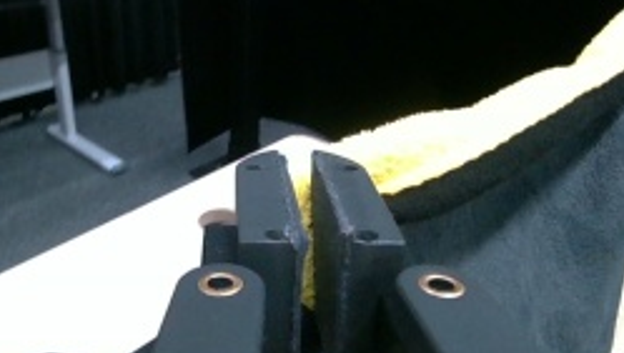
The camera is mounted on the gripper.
**The cloth at column 532, row 224 — depth?
(A) 297 mm (B) 184 mm**
B

**At what distance from the camera does the point at column 71, row 336 appear?
(A) 834 mm (B) 435 mm**
B

**What distance is the point at column 357, row 221 from the camera at?
(A) 122 mm (B) 84 mm**
B

**Is it the point at column 256, row 309 or the point at column 464, row 68 that's closer to the camera?
(A) the point at column 256, row 309 (B) the point at column 464, row 68**
A

**Guess how far the point at column 449, row 201 is from the lens.
(A) 241 mm (B) 142 mm (C) 84 mm (D) 50 mm**
B

